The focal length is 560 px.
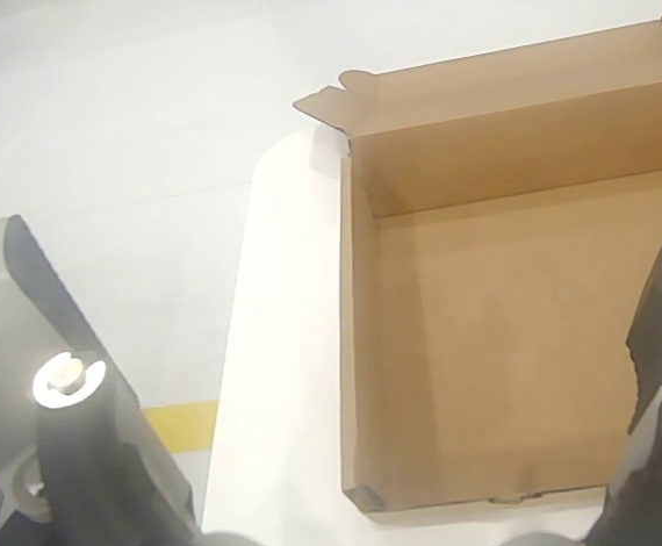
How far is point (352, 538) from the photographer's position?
30.1 centimetres

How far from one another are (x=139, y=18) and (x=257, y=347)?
240.2 centimetres

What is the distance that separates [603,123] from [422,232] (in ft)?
0.474

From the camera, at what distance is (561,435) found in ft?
0.969

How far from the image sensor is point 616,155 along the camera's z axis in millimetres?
363

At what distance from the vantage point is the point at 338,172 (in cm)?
45.8

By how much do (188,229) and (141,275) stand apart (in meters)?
0.174

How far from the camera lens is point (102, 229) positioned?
1670mm

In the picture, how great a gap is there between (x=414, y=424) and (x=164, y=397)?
109.2cm

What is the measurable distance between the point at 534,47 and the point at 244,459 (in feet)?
1.610

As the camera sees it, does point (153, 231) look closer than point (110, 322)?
No

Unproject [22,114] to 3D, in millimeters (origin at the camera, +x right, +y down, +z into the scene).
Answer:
(-1173, -603, 2158)

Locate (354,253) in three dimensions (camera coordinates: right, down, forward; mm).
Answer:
(14, -11, 325)

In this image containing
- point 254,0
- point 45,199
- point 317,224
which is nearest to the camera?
point 317,224

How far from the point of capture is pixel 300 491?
321 millimetres

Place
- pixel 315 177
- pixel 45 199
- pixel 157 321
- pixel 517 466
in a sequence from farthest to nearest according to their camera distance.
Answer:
pixel 45 199 > pixel 157 321 > pixel 315 177 > pixel 517 466

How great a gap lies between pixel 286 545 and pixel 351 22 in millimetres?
1916

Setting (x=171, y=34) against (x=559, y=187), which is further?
(x=171, y=34)

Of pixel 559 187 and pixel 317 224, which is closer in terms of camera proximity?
pixel 559 187

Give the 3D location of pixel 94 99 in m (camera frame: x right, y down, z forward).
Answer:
(-0.872, -0.641, 2.077)

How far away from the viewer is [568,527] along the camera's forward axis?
27.4 cm

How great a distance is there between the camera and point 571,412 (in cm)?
29.9

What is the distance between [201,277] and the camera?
1469 millimetres
